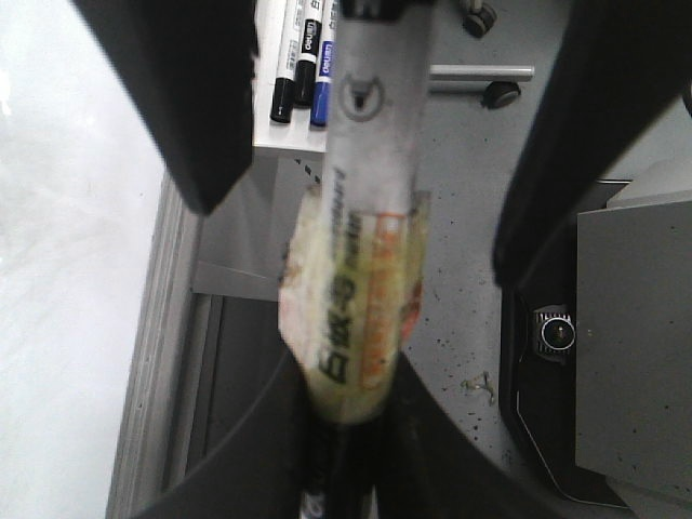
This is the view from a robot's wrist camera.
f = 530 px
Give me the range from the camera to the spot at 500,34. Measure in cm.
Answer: 107.4 cm.
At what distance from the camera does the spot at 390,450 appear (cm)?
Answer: 8.7 cm.
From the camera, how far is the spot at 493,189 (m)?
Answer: 1.035 m.
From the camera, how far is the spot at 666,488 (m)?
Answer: 0.562 m.
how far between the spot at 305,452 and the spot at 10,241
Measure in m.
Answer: 0.165 m.
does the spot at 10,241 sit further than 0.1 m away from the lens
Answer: Yes.
